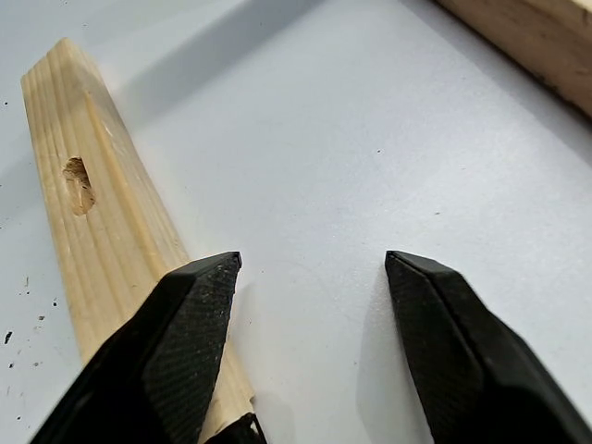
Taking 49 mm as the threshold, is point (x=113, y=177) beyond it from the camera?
Yep.
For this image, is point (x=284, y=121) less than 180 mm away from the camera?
Yep.
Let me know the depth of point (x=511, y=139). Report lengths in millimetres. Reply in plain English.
Point (x=511, y=139) lies at roughly 107 mm from the camera.
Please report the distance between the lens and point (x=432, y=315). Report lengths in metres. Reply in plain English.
Point (x=432, y=315) sits 0.066 m from the camera.
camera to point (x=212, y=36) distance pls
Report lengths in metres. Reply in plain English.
Point (x=212, y=36) has a depth from the camera of 0.176 m.
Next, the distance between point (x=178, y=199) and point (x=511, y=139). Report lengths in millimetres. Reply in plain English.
From point (x=178, y=199) to point (x=511, y=139) it is 145 mm.
